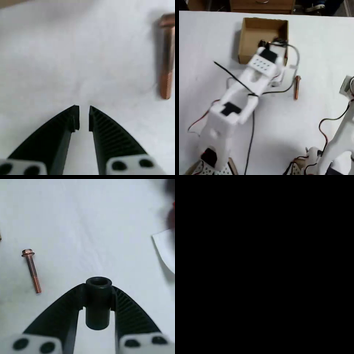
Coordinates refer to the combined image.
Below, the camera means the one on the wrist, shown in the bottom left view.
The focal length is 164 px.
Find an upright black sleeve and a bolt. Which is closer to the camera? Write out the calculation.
Upright black sleeve: at (98, 302), depth ~ 12.5 cm
Bolt: at (31, 270), depth ~ 27.2 cm
Depths: 12.5 < 27.2
Closer: upright black sleeve
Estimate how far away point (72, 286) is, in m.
0.278
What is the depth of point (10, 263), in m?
0.282
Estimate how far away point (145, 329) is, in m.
0.087
